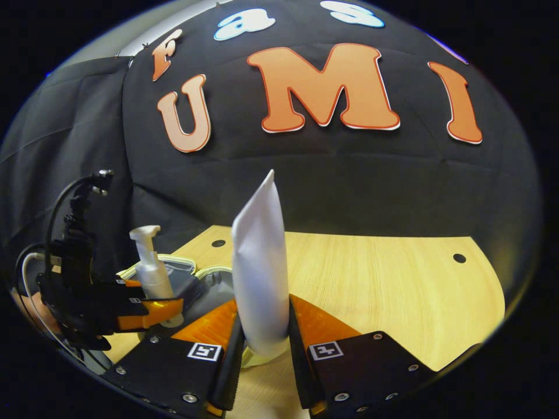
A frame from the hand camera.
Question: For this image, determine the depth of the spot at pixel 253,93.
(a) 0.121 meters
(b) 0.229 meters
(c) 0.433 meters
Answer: c

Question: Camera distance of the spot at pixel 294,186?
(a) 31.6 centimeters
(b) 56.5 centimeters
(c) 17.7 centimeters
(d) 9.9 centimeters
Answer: b

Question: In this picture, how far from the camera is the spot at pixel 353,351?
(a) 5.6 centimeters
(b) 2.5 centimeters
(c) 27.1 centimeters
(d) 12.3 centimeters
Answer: a

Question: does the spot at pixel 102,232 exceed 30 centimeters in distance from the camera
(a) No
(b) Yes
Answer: b

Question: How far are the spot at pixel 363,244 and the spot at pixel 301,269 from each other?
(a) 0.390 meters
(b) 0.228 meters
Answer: b

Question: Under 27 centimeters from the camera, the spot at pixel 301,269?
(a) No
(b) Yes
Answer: a

